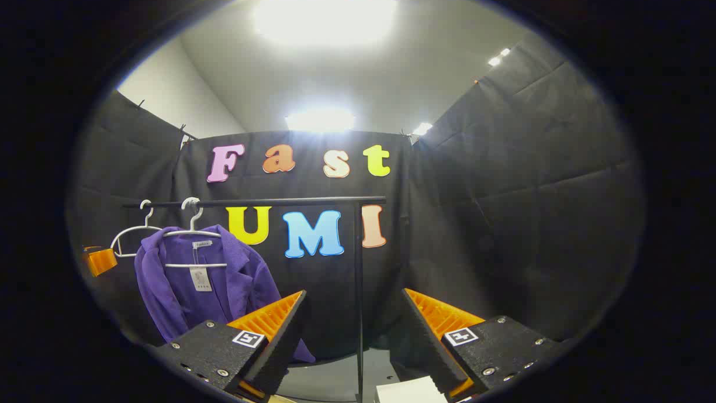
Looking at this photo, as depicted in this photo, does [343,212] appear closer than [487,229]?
No

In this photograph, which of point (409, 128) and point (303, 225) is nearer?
point (303, 225)

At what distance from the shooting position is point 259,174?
1.087 meters

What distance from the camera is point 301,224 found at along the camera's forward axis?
3.488 ft

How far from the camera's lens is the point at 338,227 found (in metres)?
1.118

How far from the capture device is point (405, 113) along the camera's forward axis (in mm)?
2606

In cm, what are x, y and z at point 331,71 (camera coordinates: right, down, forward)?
(-31.4, -179.9, 173.1)

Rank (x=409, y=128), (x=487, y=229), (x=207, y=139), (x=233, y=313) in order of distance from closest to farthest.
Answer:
(x=233, y=313) → (x=487, y=229) → (x=207, y=139) → (x=409, y=128)

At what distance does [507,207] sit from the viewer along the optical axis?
49.2cm

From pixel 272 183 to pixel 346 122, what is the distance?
7.359 feet

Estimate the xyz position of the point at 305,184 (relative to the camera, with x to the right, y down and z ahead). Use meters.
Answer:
(-0.329, -0.122, 1.138)

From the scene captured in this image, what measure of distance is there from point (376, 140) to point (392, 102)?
5.190 feet

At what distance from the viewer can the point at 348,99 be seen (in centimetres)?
231.3

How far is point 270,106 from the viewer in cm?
223.1

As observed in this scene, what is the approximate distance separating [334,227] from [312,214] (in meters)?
0.160

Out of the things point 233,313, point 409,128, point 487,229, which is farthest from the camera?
point 409,128

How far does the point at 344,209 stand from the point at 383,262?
1.484ft

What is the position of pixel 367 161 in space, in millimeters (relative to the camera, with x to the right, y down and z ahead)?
(65, -312, 1269)

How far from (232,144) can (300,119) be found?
1.901 metres

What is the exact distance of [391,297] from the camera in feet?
3.524

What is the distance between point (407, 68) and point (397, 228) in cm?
211.7

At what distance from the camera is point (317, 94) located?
215.7 cm
